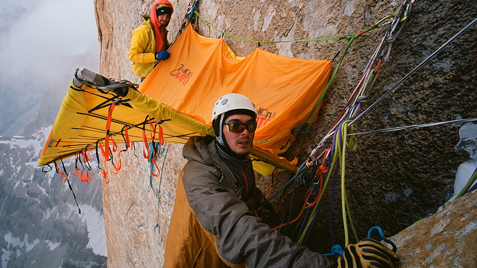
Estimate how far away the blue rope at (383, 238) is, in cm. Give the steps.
Endpoints: (367, 233), (396, 249)
Actual size ≈ 11.8 cm
Size in pixels = sqrt((396 - 367)^2 + (249 - 233)^2) = 33 px
Focal length ≈ 230 px
Distance = focal length * actual size / size in pixels = 230 * 11.8 / 33 = 82.2 cm
